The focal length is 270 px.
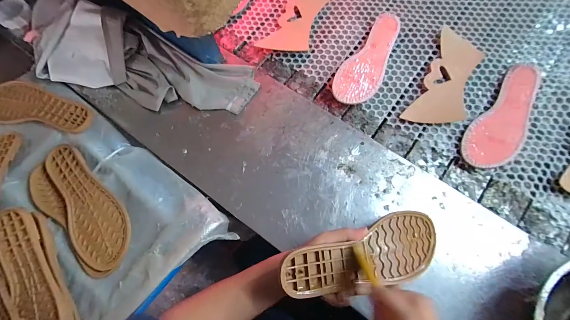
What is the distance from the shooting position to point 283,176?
0.442m

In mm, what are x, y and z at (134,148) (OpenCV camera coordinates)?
(-266, -21, 478)

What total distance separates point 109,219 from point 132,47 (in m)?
0.306

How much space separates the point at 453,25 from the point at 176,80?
1.858 feet

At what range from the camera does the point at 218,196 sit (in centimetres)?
43.5

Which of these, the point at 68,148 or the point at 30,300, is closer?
the point at 30,300

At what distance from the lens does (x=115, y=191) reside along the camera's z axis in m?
0.446

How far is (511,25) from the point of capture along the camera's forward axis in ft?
1.791

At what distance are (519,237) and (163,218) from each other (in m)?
0.534

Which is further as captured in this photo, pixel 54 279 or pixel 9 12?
pixel 9 12

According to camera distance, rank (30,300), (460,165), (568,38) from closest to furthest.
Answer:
1. (30,300)
2. (460,165)
3. (568,38)

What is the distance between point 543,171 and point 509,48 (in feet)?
0.829

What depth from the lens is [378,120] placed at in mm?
495

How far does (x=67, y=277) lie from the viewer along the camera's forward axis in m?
0.413

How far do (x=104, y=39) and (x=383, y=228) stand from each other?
0.560 meters

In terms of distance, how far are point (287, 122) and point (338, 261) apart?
0.788 ft

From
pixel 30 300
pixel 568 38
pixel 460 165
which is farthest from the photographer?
pixel 568 38

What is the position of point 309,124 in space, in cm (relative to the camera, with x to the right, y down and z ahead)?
(4.2, -6.1, 46.5)

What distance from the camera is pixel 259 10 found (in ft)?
1.933

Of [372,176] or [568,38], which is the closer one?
[372,176]

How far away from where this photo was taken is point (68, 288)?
404 mm

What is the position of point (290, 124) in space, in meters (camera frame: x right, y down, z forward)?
(0.010, -0.062, 0.467)

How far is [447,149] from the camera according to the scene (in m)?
0.469
